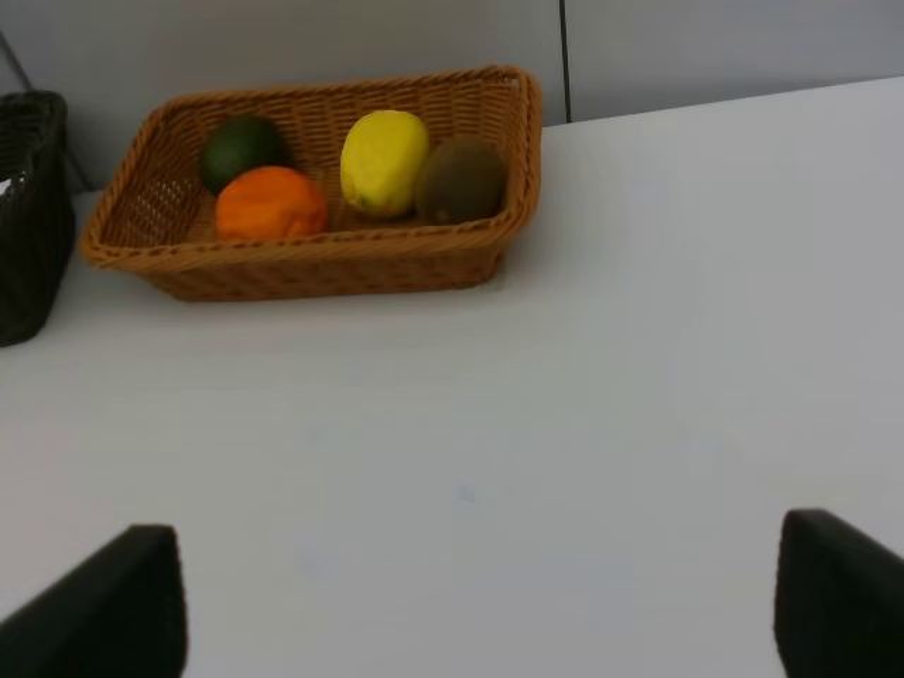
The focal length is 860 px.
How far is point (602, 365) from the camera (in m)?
0.491
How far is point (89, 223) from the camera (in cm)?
54.8
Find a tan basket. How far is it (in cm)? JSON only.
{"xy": [325, 262], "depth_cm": 49.9}
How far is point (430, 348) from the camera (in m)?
0.518
